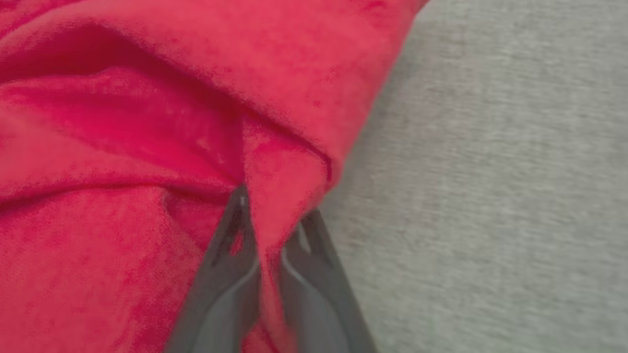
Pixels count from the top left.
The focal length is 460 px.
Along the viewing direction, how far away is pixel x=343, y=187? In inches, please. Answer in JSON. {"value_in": 4.7}
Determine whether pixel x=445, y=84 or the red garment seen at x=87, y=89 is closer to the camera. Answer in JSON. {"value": "red garment seen at x=87, y=89"}
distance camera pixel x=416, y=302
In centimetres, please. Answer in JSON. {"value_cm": 10.4}
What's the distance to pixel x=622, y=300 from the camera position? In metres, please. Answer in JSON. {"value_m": 0.102}
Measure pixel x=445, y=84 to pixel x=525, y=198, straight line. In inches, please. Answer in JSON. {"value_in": 1.6}
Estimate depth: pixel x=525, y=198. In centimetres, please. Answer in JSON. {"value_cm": 11.5}
